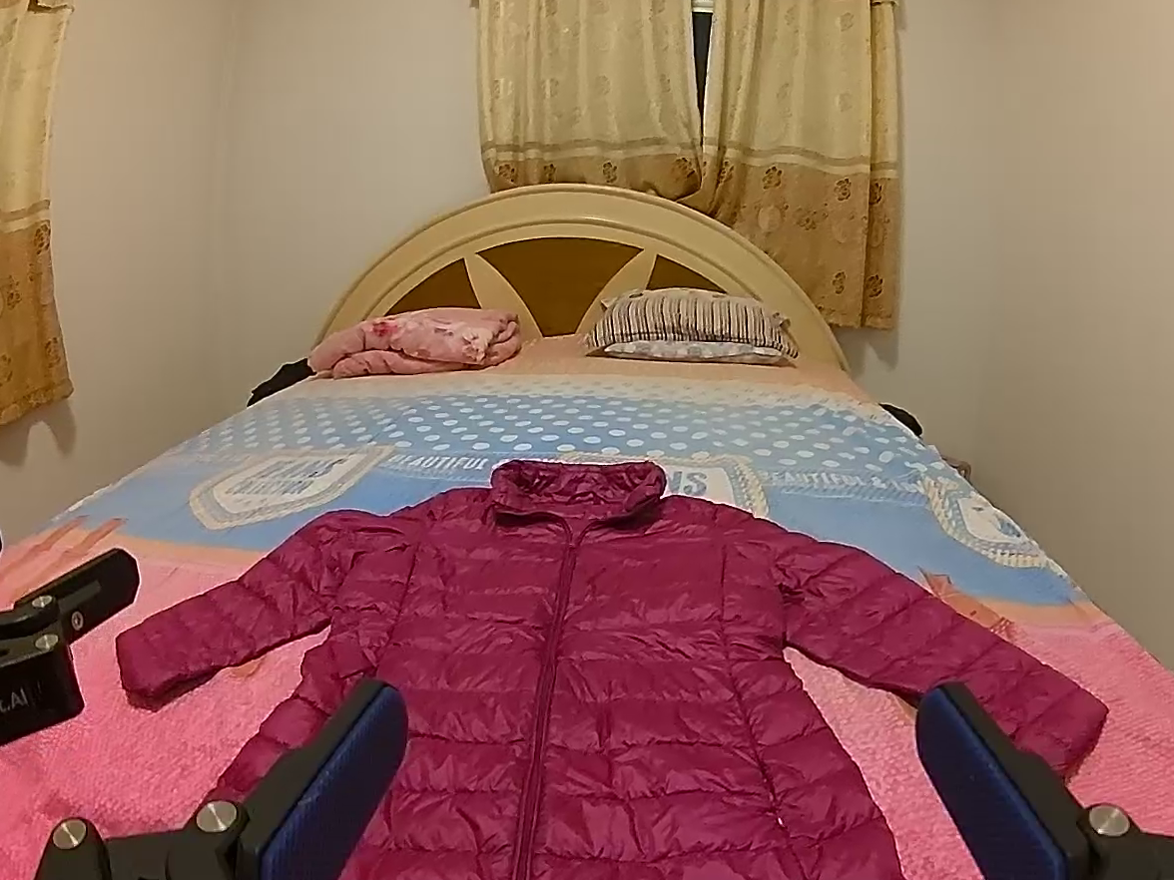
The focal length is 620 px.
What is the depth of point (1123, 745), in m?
0.37
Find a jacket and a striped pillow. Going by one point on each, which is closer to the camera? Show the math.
Jacket: pixel (622, 764), depth ~ 37.1 cm
Striped pillow: pixel (644, 314), depth ~ 173.2 cm
Compare the depths: 37.1 < 173.2
Closer to the camera: jacket
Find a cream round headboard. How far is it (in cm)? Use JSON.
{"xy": [544, 255], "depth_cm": 191.4}
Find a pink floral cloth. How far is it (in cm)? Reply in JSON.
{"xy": [422, 341], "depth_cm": 151.9}
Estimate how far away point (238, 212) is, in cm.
183.9
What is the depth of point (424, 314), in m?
1.60
